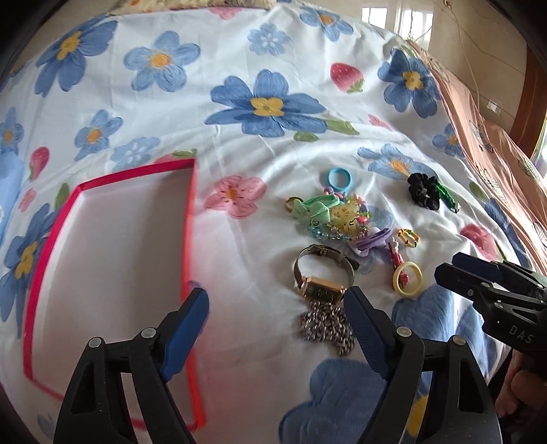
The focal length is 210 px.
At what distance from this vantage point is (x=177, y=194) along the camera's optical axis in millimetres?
239

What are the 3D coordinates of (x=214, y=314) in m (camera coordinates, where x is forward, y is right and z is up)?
(0.159, -0.051, -0.066)

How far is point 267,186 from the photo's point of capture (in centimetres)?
27.4

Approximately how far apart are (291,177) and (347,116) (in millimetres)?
319

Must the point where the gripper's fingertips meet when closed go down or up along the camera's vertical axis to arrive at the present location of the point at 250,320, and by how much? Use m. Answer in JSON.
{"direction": "down", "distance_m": 0.035}

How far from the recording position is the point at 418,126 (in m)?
0.50

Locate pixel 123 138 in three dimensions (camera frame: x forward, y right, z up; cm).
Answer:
(33.9, -33.5, 20.9)

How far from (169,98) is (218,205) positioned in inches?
13.54

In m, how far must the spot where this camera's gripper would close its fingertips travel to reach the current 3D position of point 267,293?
0.05

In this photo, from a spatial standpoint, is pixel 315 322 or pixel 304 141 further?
pixel 304 141

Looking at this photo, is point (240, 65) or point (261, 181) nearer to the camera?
point (261, 181)

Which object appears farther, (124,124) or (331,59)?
(331,59)

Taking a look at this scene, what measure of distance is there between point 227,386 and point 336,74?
0.70 meters

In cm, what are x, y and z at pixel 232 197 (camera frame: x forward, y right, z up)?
(26.4, -5.7, 4.6)

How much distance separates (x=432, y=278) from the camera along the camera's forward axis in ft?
0.58

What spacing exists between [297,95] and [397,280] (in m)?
0.51

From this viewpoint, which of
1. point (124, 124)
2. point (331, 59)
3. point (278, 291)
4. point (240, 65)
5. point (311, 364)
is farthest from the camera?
point (331, 59)

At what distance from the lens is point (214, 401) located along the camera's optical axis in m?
0.11

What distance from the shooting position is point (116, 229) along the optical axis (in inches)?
7.90

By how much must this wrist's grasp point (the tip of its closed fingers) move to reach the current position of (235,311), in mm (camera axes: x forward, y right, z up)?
(31, -33, -29)

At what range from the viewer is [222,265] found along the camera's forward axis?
7.57 inches

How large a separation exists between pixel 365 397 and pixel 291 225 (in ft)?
0.61

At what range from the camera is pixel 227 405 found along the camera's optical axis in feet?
0.36

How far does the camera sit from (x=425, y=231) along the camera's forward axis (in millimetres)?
234

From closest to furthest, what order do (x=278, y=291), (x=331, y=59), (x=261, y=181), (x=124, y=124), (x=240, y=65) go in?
(x=278, y=291) → (x=261, y=181) → (x=124, y=124) → (x=240, y=65) → (x=331, y=59)

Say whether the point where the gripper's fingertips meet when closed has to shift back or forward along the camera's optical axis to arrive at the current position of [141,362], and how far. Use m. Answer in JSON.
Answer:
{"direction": "back", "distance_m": 0.079}

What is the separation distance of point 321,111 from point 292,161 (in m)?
0.25
